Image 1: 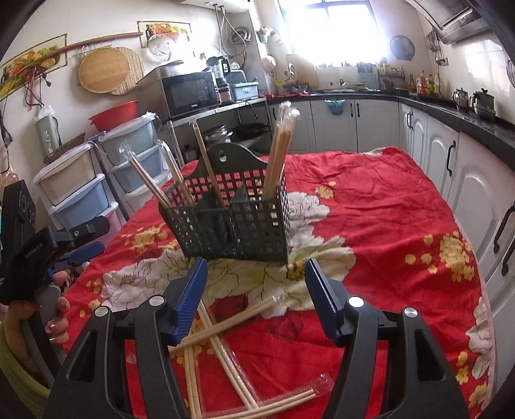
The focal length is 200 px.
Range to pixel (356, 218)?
Approximately 306 mm.
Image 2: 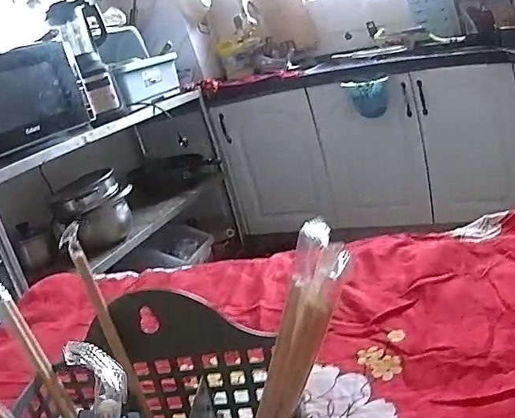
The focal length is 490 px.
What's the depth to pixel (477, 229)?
Approximately 637 mm.
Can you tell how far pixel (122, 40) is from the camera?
Approximately 1850 mm.
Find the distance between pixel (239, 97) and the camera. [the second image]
Approximately 1950 mm.
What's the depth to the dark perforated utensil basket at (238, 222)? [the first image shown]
Approximately 248 mm.
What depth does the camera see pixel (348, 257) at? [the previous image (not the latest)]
Approximately 236 mm.
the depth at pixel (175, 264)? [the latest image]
Approximately 1583 mm.
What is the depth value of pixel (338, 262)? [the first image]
Approximately 238 mm.
